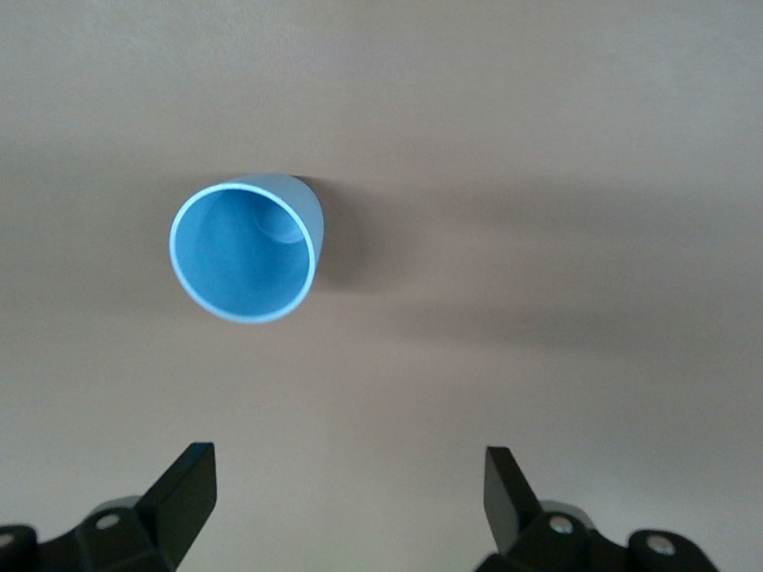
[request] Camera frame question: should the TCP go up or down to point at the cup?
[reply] up
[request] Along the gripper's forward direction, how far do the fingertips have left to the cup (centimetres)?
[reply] 18.1 centimetres
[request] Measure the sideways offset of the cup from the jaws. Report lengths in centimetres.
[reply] 8.7 centimetres to the left
